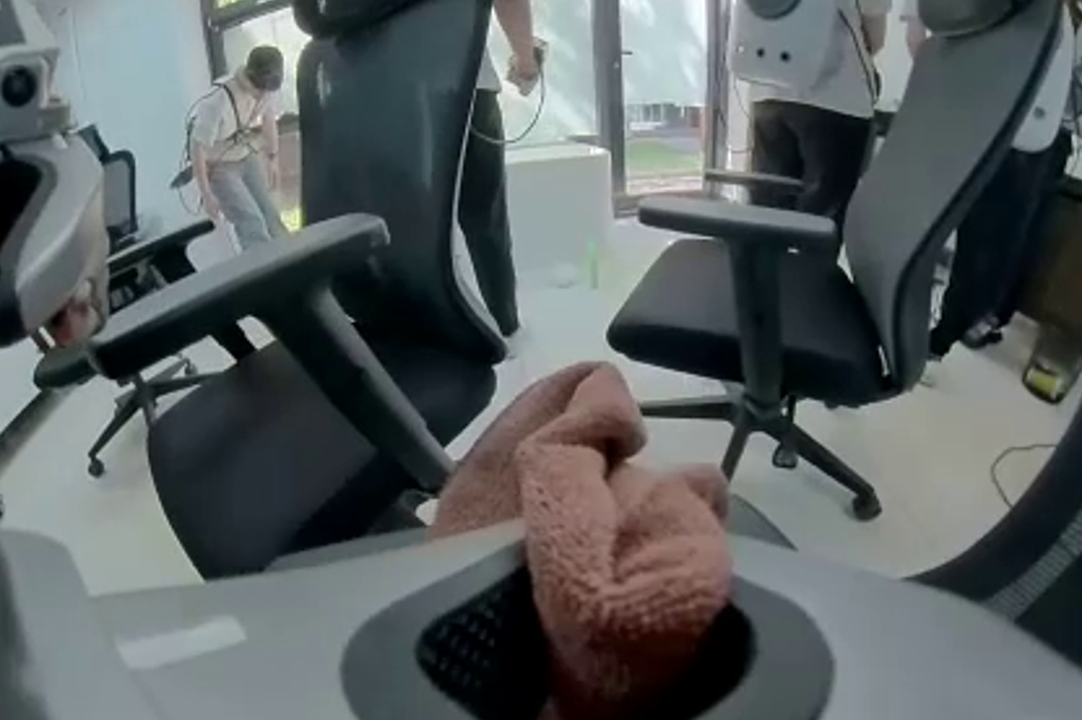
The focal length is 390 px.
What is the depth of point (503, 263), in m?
1.329
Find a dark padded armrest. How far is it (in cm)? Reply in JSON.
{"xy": [706, 217], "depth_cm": 43.3}
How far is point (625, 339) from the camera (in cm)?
66.6
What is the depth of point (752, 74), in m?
0.997
